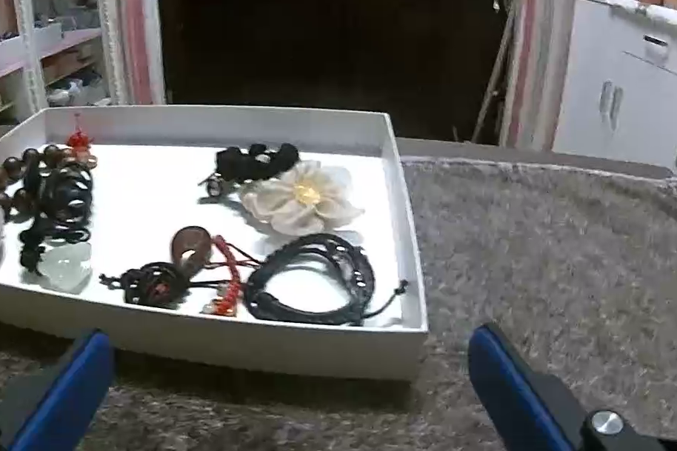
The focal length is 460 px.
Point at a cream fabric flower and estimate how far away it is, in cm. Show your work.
Location: (305, 200)
Endpoints: (256, 219), (349, 183)
Size in pixels = sqrt((349 - 256)**2 + (219 - 183)**2) = 100 px
Physical size ~ 6.5 cm
Depth = focal length * physical size / size in pixels = 460 * 6.5 / 100 = 29.9 cm
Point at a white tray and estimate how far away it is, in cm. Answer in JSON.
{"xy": [157, 153], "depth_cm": 38.8}
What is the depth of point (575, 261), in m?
0.25
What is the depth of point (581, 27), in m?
1.19
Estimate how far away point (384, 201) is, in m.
0.32
